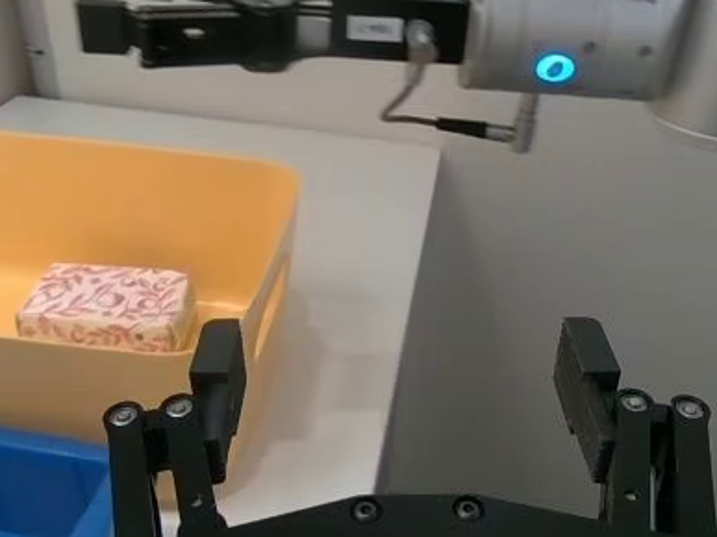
Input: Estimate how far from the lens the spot at pixel x=549, y=324 is.
Output: about 85.5 cm
Input: how far away is the spot at pixel x=612, y=480 from the camera in this shot
Output: about 13.6 cm
Input: Estimate depth: the spot at pixel x=32, y=6.
Output: about 73.3 cm
Input: Which sits further from the lens, the spot at pixel x=78, y=441 or the spot at pixel x=667, y=349?
Output: the spot at pixel x=667, y=349
Input: Please report the distance between the lens and the spot at pixel x=521, y=306.
Output: about 84.6 cm
